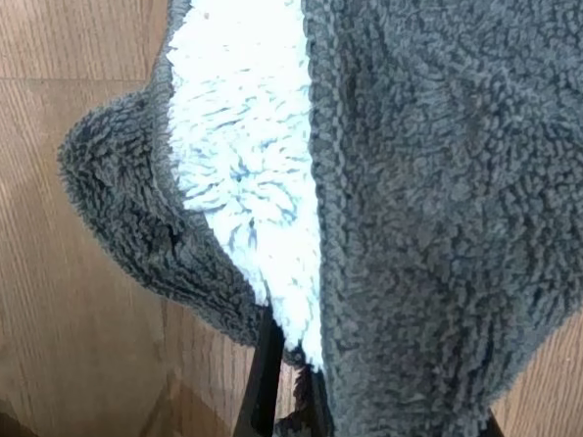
point (14,77) distance from lens:
17.2 in
point (17,231) distance from lens:
18.5 in
point (107,400) distance from lens:
20.2 in
point (97,98) distance from lens:
17.3 in
